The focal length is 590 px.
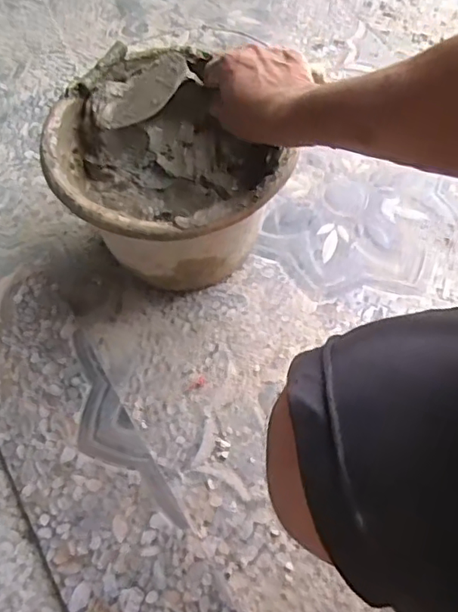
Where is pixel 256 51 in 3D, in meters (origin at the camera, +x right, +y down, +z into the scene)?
(0.026, -0.244, 0.553)

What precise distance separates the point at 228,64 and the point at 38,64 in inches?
21.90

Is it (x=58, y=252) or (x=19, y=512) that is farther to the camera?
(x=58, y=252)

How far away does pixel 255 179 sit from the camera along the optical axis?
2.322ft

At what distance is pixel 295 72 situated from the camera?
0.55 metres

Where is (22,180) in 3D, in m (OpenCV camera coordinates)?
(-0.299, -0.182, 0.847)

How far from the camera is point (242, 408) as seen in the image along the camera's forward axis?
674 millimetres

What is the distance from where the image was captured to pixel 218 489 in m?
0.63

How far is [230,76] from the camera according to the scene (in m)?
0.55

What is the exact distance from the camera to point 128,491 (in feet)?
2.04

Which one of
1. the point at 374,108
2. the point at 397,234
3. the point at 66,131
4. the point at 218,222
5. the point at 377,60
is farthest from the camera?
the point at 377,60

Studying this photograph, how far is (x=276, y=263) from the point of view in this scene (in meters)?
0.77

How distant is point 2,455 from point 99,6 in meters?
0.82

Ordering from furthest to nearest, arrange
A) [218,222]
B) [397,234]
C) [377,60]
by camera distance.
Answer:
1. [377,60]
2. [397,234]
3. [218,222]

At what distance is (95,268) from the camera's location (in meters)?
0.76

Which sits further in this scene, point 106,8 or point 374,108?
point 106,8

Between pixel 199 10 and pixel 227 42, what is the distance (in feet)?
0.34

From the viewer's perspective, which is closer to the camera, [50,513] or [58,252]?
[50,513]

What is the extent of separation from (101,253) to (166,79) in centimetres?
25.0

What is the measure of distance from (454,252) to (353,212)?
14.1 centimetres

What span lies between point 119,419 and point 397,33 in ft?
2.68

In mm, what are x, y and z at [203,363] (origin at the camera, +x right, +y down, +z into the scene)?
(-30, 67, 702)

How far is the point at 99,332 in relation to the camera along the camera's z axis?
2.355 ft
